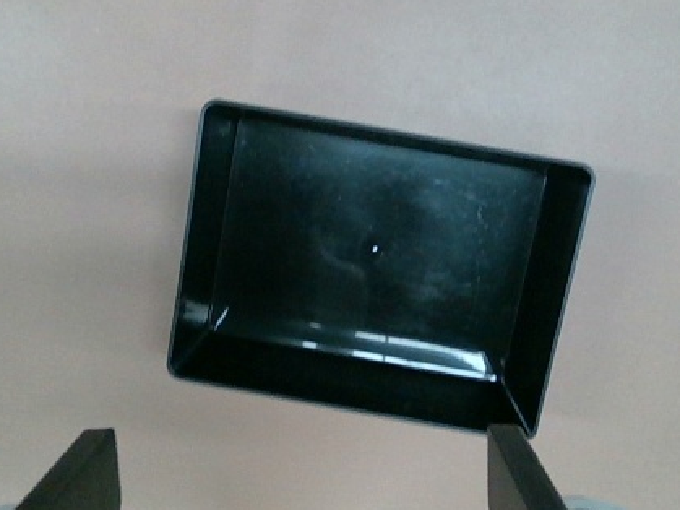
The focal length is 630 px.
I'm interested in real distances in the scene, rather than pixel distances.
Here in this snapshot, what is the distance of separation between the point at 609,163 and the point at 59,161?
1.752ft

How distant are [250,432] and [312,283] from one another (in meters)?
0.173

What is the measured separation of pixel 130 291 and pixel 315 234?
0.198 metres

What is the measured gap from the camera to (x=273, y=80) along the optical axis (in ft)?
1.932

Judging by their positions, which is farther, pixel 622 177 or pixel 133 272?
pixel 133 272

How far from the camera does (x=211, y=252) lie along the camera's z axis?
0.603 meters

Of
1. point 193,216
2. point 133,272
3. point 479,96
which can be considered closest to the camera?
point 193,216

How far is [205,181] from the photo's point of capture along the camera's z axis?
1.760 feet

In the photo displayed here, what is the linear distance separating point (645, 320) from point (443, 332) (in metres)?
0.196

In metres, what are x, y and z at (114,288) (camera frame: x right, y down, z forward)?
(-0.228, 0.033, 0.641)

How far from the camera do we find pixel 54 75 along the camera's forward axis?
1.966ft

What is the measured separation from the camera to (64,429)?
26.64 inches

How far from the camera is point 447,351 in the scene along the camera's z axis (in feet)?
2.074

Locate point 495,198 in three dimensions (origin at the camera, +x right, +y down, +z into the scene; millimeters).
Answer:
(149, -54, 597)

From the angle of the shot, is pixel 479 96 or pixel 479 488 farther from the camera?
pixel 479 488

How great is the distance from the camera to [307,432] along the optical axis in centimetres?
66.1

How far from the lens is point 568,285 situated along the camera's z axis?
0.519 meters

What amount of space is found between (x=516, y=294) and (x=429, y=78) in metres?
0.225

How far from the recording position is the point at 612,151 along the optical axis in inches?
22.96

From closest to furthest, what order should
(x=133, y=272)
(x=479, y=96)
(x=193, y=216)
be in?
(x=193, y=216) → (x=479, y=96) → (x=133, y=272)

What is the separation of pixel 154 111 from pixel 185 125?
33 millimetres

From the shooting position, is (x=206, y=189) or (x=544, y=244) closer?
(x=206, y=189)

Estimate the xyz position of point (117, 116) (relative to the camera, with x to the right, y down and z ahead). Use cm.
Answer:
(-21.7, -13.6, 60.4)
